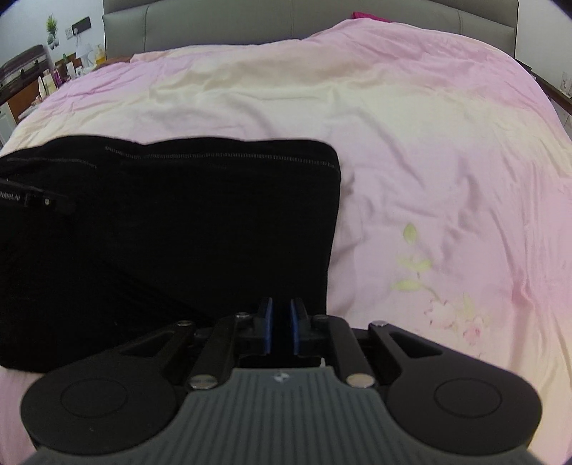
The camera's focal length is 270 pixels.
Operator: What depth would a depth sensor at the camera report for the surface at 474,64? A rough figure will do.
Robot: 45 cm
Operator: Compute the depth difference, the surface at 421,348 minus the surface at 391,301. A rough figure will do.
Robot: -12 cm
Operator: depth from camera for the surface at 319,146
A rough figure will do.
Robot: 28 cm
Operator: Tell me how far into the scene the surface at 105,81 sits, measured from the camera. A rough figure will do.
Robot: 57 cm
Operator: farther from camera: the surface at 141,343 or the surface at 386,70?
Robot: the surface at 386,70
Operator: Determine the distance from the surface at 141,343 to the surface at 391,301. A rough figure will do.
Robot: 17 cm
